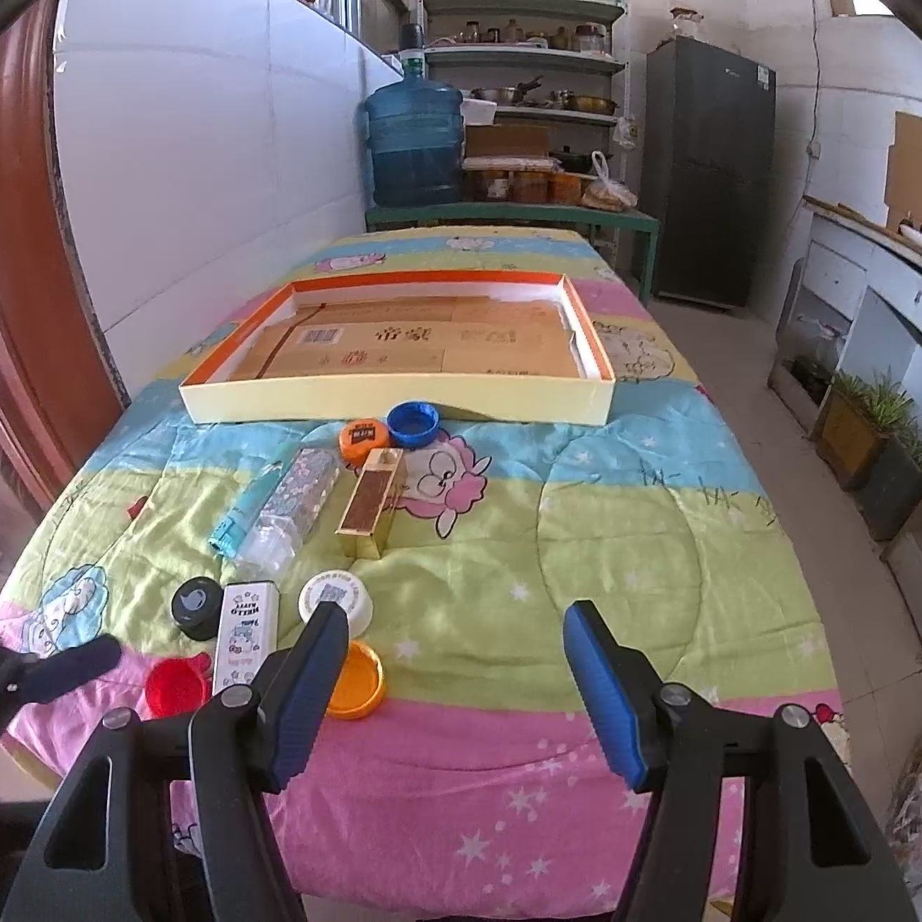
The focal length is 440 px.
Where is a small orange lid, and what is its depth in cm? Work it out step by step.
Position in the image: (362, 437)
Opposite edges: (341, 455), (384, 424)
Size in pixels = √((384 - 341)² + (455 - 424)²) = 53 px
Real size ≈ 3.1 cm
Distance from the camera = focal length × real size / size in pixels = 440 × 3.1 / 53 = 25.7 cm
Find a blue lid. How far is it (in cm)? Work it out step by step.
Position in the image: (413, 424)
Opposite edges: (389, 432), (439, 416)
Size in pixels = √((439 - 389)² + (432 - 416)²) = 52 px
Real size ≈ 3.1 cm
Distance from the camera = focal length × real size / size in pixels = 440 × 3.1 / 52 = 26.2 cm
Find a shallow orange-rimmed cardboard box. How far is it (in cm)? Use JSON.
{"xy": [464, 395], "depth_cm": 25.9}
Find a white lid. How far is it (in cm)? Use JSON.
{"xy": [342, 587], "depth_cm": 17.4}
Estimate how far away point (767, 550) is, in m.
0.190
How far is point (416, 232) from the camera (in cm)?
73.7
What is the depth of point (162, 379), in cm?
34.4
